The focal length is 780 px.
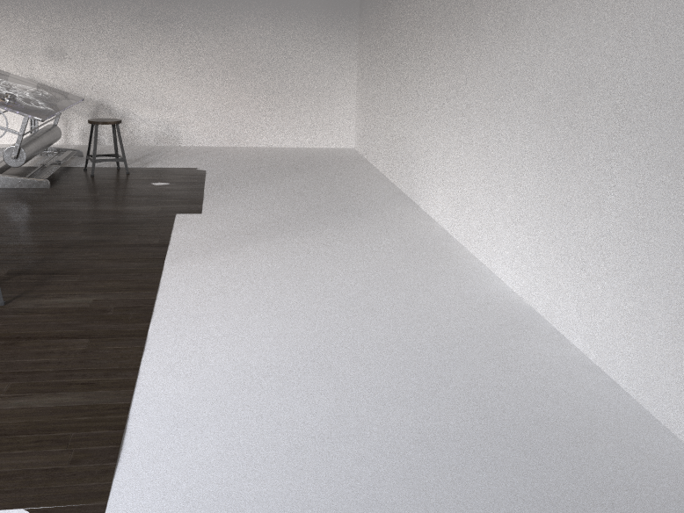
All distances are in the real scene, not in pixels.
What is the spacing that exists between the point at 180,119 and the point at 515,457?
7507 millimetres

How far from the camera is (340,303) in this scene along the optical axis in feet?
13.9

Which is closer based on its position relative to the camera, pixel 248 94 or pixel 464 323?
pixel 464 323

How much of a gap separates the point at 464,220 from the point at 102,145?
554cm

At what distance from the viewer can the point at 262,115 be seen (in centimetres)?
956

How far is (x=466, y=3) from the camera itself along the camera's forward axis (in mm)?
5275

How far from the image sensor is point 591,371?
350 centimetres

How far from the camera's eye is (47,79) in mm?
9072

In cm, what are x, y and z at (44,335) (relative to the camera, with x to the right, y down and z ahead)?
(-139, 36, 371)

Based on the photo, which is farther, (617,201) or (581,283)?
(581,283)

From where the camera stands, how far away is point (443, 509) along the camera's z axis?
2.48 m

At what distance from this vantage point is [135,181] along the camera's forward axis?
23.9 ft

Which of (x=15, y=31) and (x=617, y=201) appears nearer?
(x=617, y=201)

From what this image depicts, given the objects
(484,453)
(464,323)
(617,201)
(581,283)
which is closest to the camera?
(484,453)

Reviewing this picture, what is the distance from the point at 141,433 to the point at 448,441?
1.11m

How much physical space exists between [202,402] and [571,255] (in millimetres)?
1882

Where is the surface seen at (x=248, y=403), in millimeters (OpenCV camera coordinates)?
(-365, 572, 3116)

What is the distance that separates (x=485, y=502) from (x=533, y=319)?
1734 mm

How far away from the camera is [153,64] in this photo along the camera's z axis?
9.20 meters

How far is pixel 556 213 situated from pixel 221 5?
6396mm

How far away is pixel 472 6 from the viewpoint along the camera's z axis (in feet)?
16.9

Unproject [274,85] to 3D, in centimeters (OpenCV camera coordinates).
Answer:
(-83, -211, 948)

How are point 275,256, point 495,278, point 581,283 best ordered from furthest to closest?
1. point 275,256
2. point 495,278
3. point 581,283
